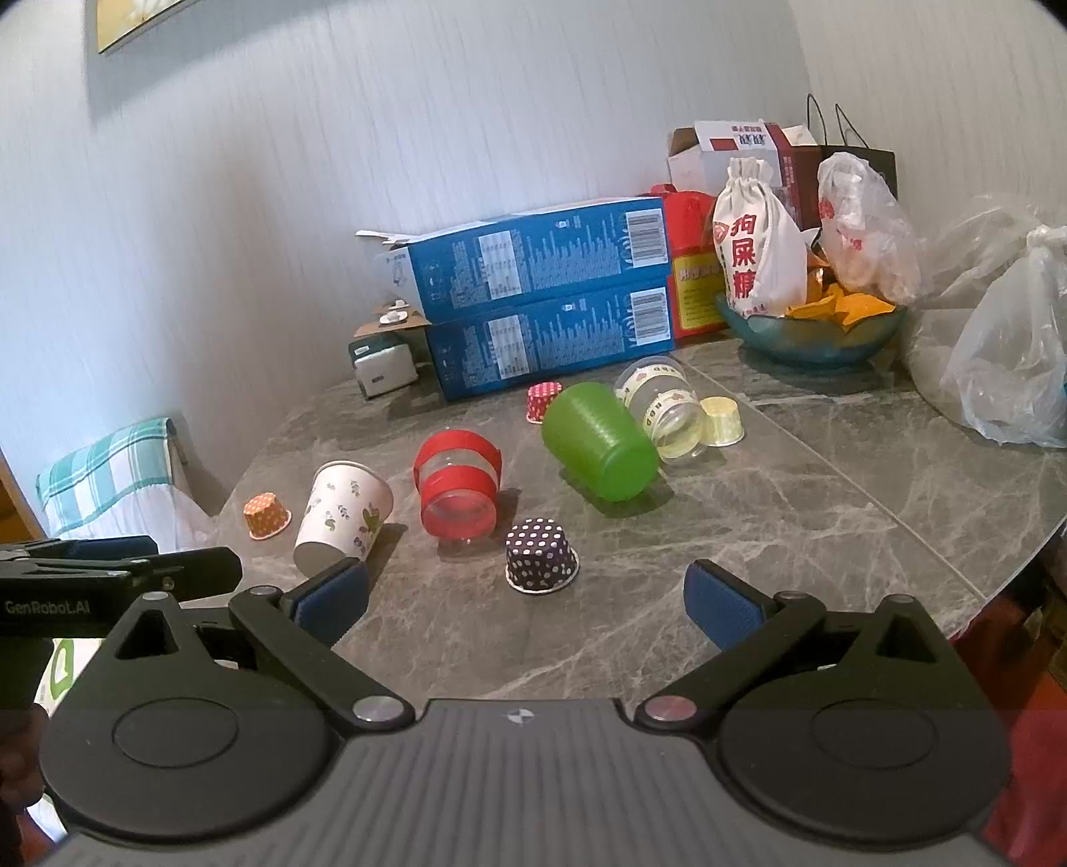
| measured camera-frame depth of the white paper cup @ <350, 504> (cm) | 35.1 |
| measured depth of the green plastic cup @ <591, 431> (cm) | 36.6 |
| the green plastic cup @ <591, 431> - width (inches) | 2.6 |
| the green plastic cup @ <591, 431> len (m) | 0.100 |
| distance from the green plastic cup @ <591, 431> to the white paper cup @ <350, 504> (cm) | 18.7 |
